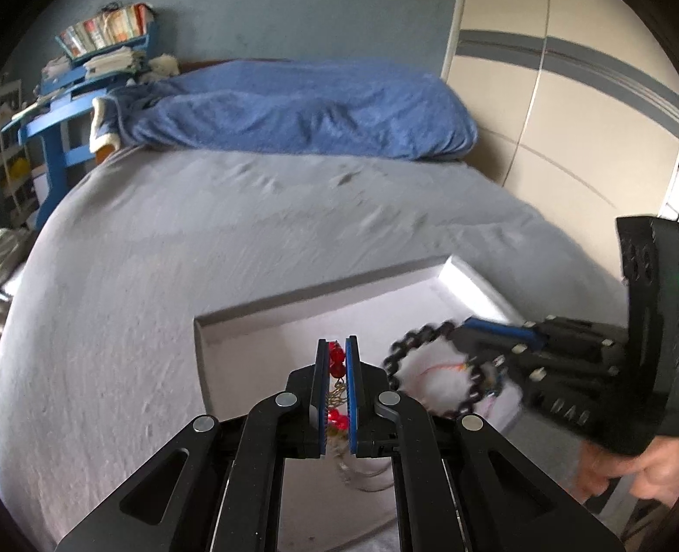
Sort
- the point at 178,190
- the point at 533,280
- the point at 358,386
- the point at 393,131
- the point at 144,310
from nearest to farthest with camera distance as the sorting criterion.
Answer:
the point at 358,386 → the point at 144,310 → the point at 533,280 → the point at 178,190 → the point at 393,131

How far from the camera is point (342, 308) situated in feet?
0.87

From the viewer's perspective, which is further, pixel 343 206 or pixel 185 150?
pixel 185 150

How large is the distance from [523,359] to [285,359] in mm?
177

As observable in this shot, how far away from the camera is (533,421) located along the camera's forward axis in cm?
18.3

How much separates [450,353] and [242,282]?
230 mm

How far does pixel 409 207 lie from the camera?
50.6 cm

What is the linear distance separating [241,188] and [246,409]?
0.41m

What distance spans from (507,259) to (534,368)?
0.38 m

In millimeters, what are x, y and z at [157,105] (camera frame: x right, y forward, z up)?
(-578, 574, 545)

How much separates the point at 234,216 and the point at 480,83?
1.81 metres

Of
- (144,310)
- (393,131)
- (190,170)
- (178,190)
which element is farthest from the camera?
(393,131)

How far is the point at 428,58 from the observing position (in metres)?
1.38

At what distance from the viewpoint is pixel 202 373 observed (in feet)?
0.52

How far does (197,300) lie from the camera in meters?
0.25

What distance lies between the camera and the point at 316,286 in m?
0.23

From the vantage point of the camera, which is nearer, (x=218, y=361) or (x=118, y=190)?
(x=218, y=361)

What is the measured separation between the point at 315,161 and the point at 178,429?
680 millimetres

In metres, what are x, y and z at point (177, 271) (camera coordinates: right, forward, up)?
(-0.191, 0.275, 0.007)

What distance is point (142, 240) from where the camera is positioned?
1.004 ft

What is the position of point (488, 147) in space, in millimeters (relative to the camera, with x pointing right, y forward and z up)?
(930, 1352, 812)

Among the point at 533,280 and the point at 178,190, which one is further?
the point at 178,190

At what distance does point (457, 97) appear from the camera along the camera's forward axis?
2.798ft
